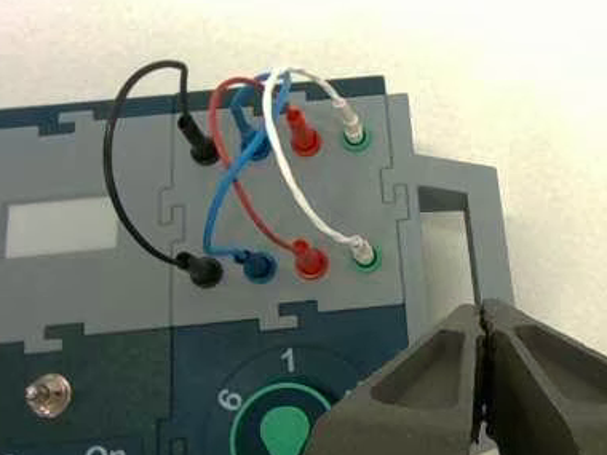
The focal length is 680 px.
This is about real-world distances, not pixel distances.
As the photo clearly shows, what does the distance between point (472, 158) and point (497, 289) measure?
12.8 cm

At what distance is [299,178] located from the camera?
0.31 metres

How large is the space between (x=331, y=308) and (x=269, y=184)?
0.209ft

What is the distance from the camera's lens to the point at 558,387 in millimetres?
89

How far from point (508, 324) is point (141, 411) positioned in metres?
0.21

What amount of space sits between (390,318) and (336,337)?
2.4cm

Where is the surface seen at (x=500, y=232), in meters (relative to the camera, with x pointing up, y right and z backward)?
(-0.002, 0.087, -0.291)

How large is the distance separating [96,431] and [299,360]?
0.09m

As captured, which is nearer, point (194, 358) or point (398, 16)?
point (194, 358)

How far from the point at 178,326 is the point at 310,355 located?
58mm

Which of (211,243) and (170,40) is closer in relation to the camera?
(211,243)

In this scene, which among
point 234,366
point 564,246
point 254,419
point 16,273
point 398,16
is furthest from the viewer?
point 398,16

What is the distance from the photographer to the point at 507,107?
0.40m

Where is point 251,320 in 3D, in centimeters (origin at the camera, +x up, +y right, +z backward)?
(-3.9, -2.0, -30.0)

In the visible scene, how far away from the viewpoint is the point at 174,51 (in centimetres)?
44.3

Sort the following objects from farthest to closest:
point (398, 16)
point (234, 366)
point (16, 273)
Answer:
point (398, 16) → point (16, 273) → point (234, 366)

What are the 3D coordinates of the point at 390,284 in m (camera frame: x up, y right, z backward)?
(-0.025, 0.038, -0.293)

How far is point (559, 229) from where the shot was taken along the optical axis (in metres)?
0.37

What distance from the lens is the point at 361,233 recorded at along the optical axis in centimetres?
30.1

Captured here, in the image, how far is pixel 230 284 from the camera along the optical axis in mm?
306

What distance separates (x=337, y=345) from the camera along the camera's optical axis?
290mm

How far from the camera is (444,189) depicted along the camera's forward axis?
299 millimetres
